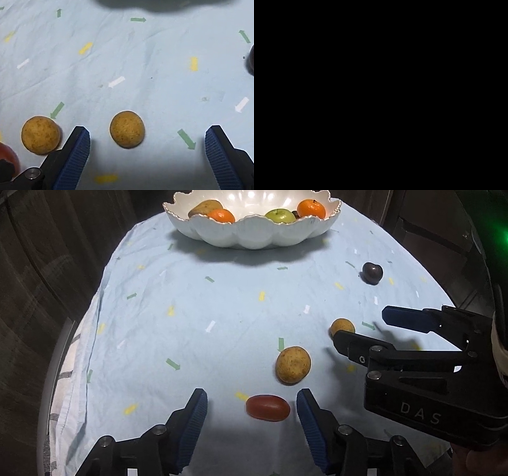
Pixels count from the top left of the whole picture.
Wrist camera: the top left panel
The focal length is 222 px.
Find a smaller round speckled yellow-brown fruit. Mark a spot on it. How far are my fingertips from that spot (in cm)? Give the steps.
Where the fingertips would meet: at (148, 131), depth ~ 12.9 cm
Smaller round speckled yellow-brown fruit: at (127, 129), depth ~ 13.0 cm
Forward = object depth - fingertip depth = 13.0 - 12.9 = 0.1 cm
Right of the fingertips ~ -1.3 cm
Down from the fingertips ~ -0.1 cm
Straight-line distance = sqrt(forward**2 + right**2 + down**2) = sqrt(0.1**2 + (-1.3)**2 + (-0.1)**2) = 1.3 cm
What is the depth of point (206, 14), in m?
0.21
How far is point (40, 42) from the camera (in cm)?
19.9
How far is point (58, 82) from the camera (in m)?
0.17
